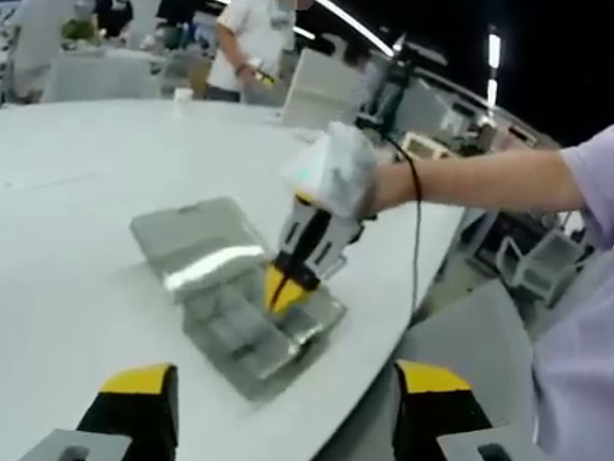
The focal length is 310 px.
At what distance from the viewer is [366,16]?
439.5 centimetres

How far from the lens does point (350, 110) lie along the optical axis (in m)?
1.710

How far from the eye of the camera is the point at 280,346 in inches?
11.08

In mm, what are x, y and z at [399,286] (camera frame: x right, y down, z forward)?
(173, 103, 548)

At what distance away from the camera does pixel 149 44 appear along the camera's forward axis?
9.344 feet

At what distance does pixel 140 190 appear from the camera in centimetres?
50.3

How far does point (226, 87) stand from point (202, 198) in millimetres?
1260

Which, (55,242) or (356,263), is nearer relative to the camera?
(55,242)

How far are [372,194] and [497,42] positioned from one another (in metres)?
4.961

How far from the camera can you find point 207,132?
3.008ft

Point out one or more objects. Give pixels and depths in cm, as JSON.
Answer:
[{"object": "fixture", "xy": [231, 325], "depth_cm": 28.9}]

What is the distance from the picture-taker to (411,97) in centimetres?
504.5

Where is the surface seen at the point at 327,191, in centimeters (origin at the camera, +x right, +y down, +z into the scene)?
(1.7, -3.3, 25.6)

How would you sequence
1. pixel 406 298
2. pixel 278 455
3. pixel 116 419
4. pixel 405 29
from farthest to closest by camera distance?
pixel 405 29 → pixel 406 298 → pixel 278 455 → pixel 116 419

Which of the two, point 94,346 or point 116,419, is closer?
point 116,419

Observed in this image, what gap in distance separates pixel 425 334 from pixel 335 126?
324mm

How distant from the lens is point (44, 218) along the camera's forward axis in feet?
1.101

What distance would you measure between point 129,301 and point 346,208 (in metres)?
0.260
